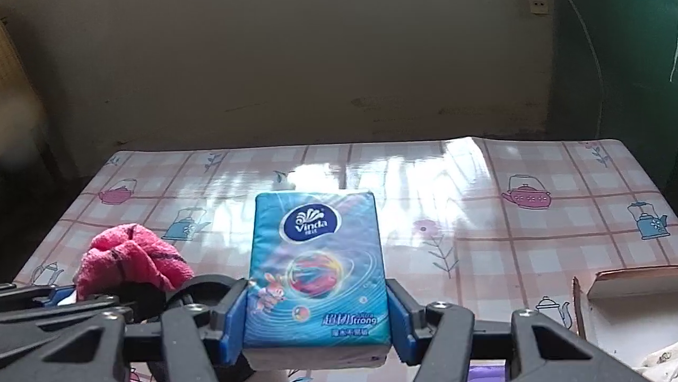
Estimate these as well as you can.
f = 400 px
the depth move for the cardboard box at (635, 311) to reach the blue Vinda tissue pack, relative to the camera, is closer
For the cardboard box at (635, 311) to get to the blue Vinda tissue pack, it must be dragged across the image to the left.
